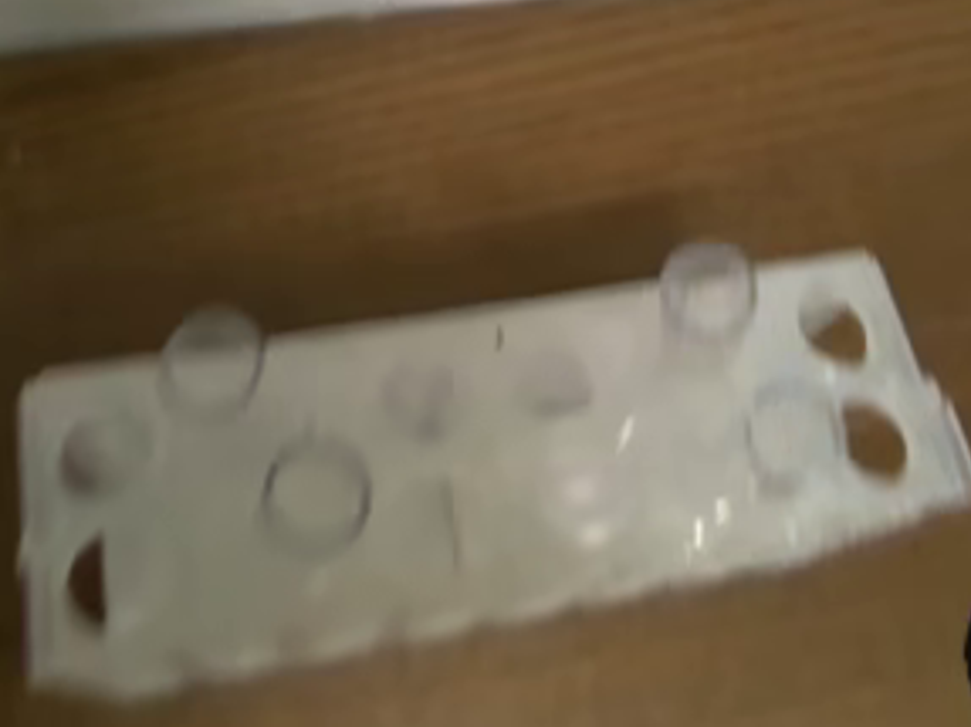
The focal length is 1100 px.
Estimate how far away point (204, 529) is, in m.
0.203
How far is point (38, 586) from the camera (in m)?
0.198
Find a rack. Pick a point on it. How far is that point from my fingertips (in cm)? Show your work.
Where the fingertips would meet: pixel (434, 610), depth ≈ 9.7 cm
Rack: pixel (519, 542), depth ≈ 20.8 cm
Ahead = object depth - fingertip depth = 20.8 - 9.7 = 11.1 cm
Right of the fingertips ≈ 1.6 cm
Down from the fingertips ≈ 2.8 cm
Total distance = sqrt(ahead^2 + right^2 + down^2) = sqrt(11.1^2 + 1.6^2 + 2.8^2) = 11.6 cm
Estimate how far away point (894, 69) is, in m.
0.377
